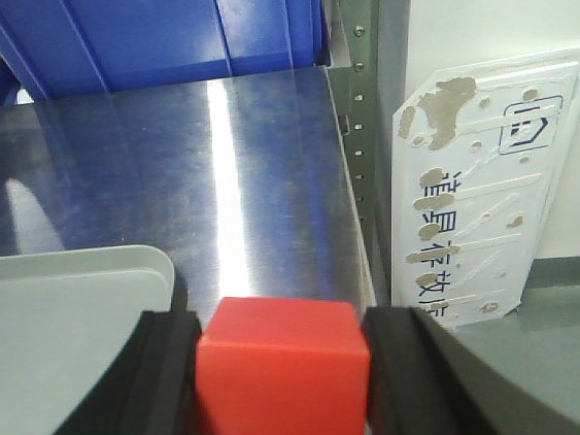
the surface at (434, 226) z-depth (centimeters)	96.2
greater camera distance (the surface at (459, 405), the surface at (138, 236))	surface at (138, 236)
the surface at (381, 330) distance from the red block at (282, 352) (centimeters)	2.1
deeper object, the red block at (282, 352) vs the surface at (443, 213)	surface at (443, 213)
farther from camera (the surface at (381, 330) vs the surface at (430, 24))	surface at (430, 24)
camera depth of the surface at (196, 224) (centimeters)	38.8
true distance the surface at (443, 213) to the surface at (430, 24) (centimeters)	36.1
